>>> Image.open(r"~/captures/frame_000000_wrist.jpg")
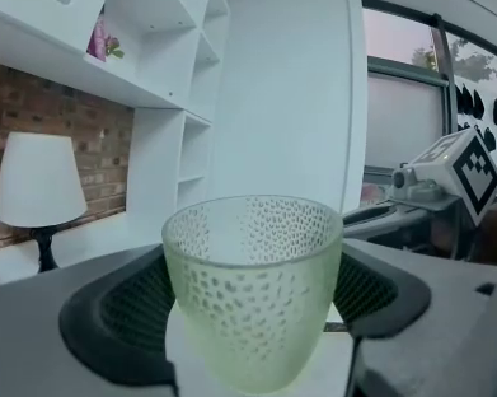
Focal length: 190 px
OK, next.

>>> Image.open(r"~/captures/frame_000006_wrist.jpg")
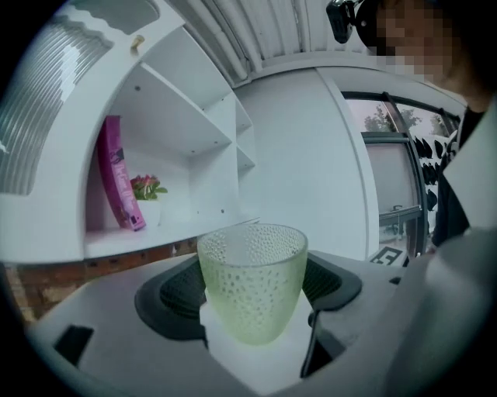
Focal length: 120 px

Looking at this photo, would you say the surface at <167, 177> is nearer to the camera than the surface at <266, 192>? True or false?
true
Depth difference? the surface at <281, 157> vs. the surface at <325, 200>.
around 117 millimetres
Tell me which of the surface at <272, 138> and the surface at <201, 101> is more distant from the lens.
the surface at <272, 138>
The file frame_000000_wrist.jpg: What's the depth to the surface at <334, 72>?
around 874 millimetres
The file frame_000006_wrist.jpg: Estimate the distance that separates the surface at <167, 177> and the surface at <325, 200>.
around 883 millimetres
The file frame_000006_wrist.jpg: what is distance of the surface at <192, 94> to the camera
around 427 millimetres
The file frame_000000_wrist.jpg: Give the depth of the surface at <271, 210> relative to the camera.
around 104 millimetres
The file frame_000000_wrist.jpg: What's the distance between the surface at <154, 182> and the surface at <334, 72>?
around 1084 millimetres
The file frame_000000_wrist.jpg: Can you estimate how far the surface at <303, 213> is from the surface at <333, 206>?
around 1040 millimetres
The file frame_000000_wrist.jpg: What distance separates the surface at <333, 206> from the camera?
around 1035 millimetres
